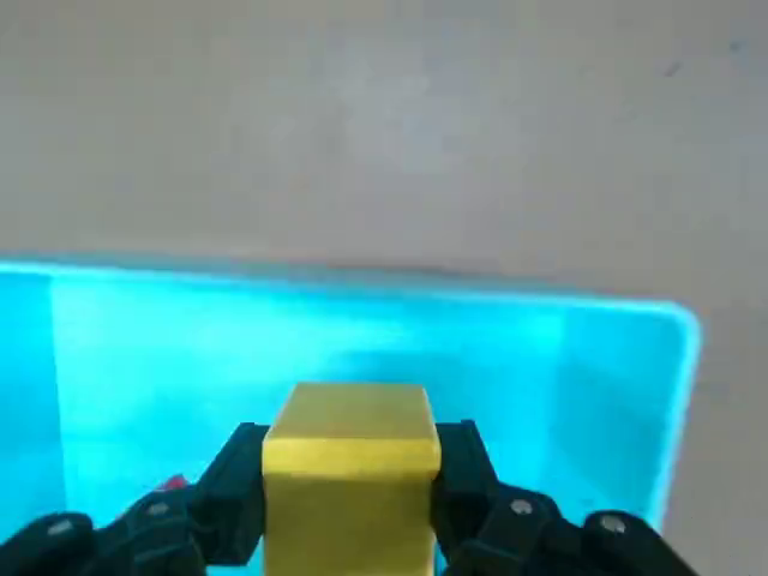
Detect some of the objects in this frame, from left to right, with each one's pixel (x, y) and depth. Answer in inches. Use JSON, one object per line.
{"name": "blue plastic bin", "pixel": [114, 384], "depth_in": 10.9}
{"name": "red object", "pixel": [178, 481], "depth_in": 11.3}

